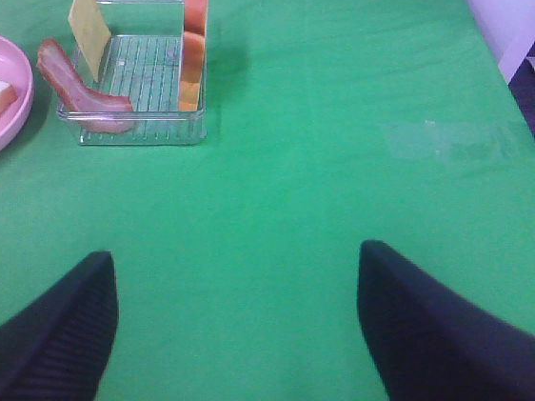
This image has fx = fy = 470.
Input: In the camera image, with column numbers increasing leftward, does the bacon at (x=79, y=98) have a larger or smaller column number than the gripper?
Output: Larger.
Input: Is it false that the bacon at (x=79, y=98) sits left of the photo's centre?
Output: No.
